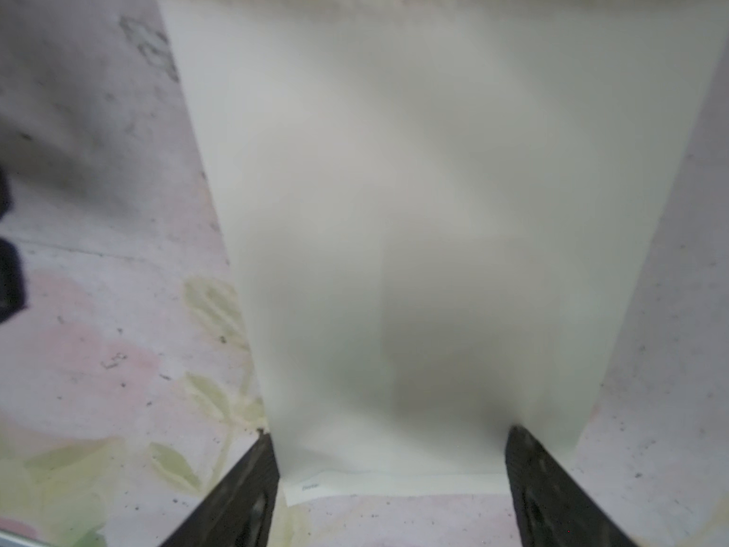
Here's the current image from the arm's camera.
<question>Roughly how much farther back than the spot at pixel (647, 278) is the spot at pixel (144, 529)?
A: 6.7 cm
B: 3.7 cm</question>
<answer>A</answer>
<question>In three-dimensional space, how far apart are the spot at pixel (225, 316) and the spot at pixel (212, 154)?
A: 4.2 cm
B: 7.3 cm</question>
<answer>A</answer>
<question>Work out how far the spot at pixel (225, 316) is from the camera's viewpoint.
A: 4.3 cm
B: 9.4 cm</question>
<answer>B</answer>
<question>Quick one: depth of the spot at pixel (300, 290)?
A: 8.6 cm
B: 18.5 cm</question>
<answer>A</answer>
